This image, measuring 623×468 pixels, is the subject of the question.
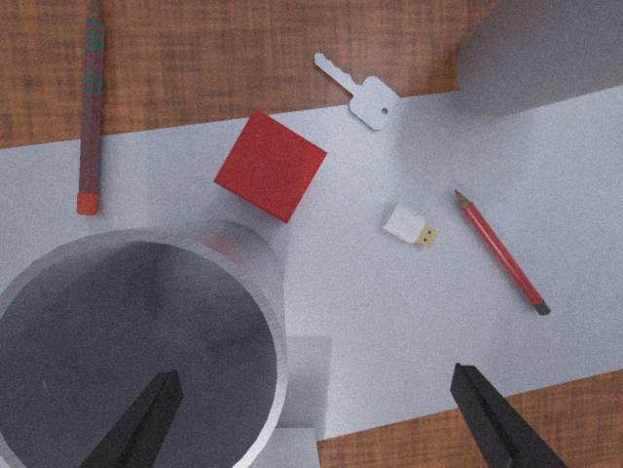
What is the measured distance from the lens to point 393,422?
20.2cm

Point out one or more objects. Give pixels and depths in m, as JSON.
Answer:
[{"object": "cup", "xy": [540, 54], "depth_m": 0.129}, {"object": "pen", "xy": [502, 254], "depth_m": 0.193}, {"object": "block", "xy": [270, 166], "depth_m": 0.141}, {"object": "key", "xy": [363, 96], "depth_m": 0.180}, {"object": "pencil", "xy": [91, 110], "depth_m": 0.159}, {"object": "mug", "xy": [139, 330], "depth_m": 0.152}]

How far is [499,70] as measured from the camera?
15.3 cm

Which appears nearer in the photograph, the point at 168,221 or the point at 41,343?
the point at 41,343

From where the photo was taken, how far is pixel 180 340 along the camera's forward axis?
175 mm

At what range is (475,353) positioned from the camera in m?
0.205

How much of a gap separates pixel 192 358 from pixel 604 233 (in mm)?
284

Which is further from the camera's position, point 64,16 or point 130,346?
point 64,16

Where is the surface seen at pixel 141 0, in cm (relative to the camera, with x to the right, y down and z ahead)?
(-9.5, -13.1, 16.7)

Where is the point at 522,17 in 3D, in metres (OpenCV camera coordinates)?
(0.092, -0.095, 0.130)

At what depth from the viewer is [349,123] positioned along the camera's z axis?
0.184 m

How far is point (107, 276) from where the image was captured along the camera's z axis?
0.121m

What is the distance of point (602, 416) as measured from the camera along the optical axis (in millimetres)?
220

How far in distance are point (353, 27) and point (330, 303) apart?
0.171 m

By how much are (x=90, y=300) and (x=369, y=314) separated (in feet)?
0.490

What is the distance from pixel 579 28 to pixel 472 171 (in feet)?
0.301

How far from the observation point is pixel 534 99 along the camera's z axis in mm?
156

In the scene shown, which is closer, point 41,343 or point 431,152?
point 41,343
